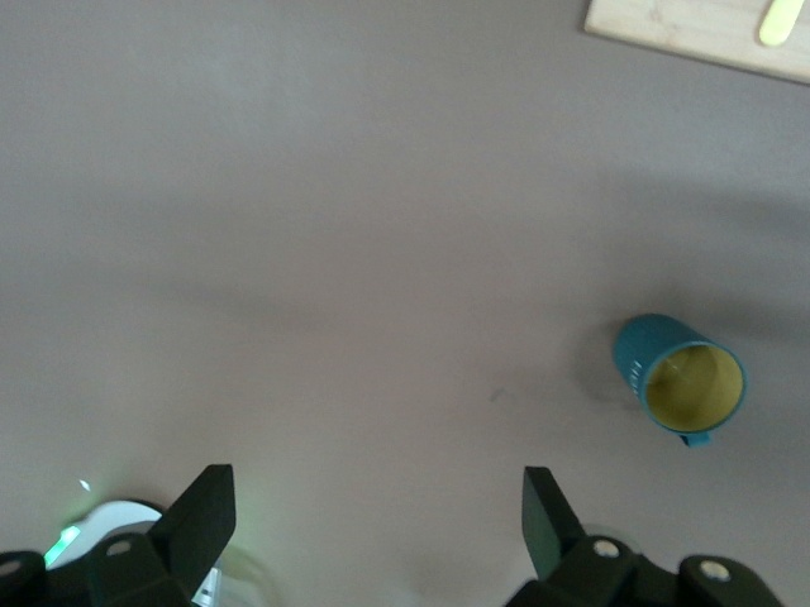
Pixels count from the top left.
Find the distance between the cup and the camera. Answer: About 45.5 centimetres.
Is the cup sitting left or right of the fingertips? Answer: Right.
